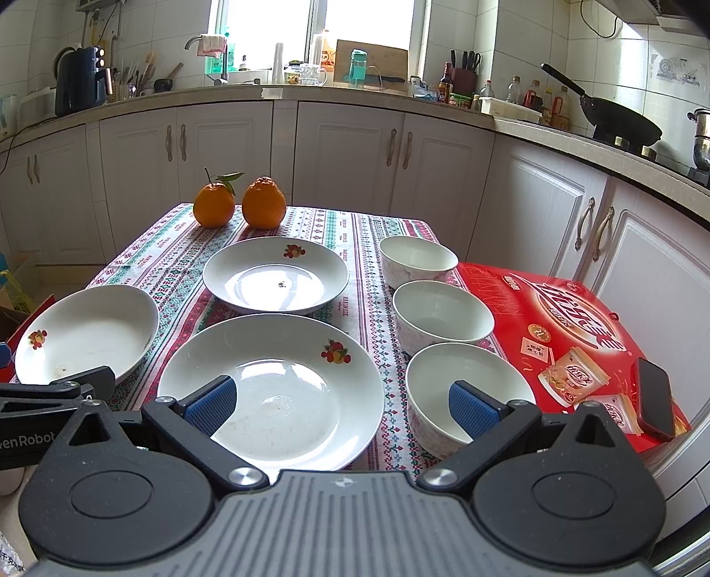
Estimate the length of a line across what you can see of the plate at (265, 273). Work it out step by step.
Physical size ≈ 18.0 cm
Edge pixels: (202, 273), (348, 277)
Size in pixels = √((348 - 202)² + (277 - 273)²) = 146 px
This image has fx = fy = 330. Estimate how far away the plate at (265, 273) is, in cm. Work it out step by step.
Distance from the camera = focal length × physical size / size in pixels = 330 × 18.0 / 146 = 40.7 cm
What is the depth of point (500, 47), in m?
1.019
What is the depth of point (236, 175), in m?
0.523
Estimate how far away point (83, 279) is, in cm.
127.2
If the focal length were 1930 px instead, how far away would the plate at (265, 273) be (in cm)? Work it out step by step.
Distance from the camera = focal length × physical size / size in pixels = 1930 × 18.0 / 146 = 237.9 cm
